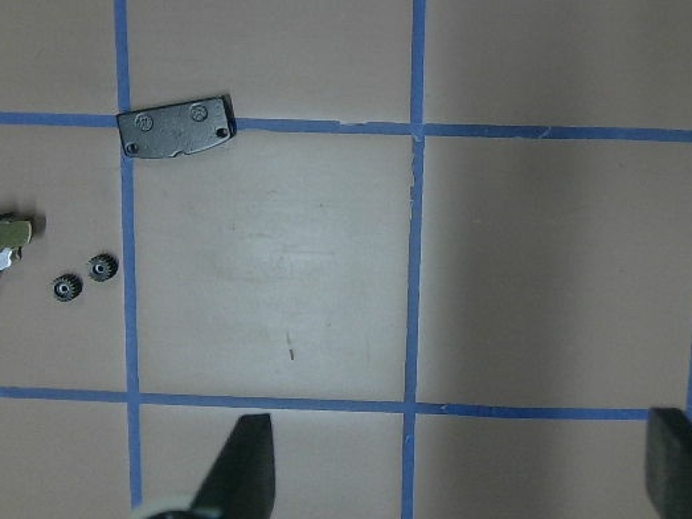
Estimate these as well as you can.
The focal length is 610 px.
**Tell me the distance between the camera and the small black bearing gear at pixel [103, 266]. No need to be exact. Answer in a sentence.**
The small black bearing gear at pixel [103, 266] lies at roughly 51 centimetres from the camera.

**Side offset from my fingertips to the small black bearing gear at pixel [103, 266]? No need to be exact. Answer in a sentence.**
Taken left-right from the claw, the small black bearing gear at pixel [103, 266] is located 27 centimetres to the left.

